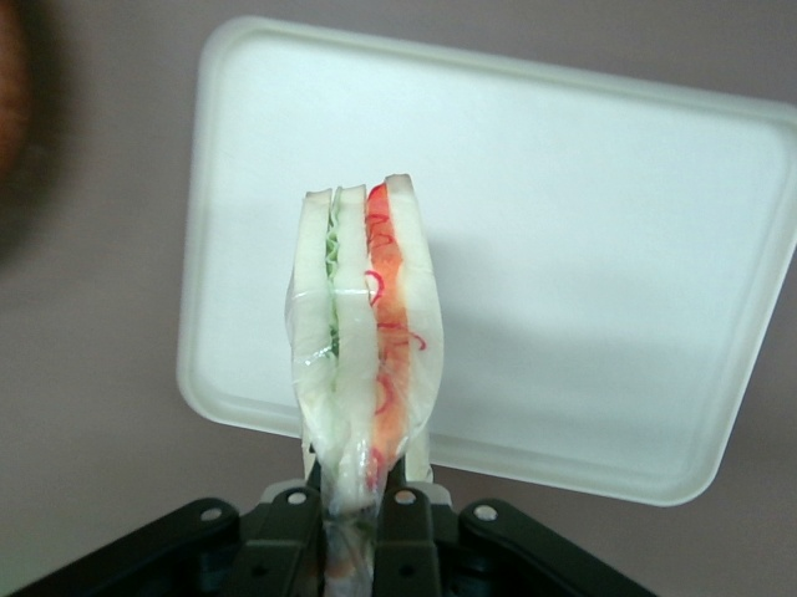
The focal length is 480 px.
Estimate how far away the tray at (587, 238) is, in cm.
32.0
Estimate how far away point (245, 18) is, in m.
0.30
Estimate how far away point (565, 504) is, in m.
0.35
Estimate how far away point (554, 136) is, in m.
0.30
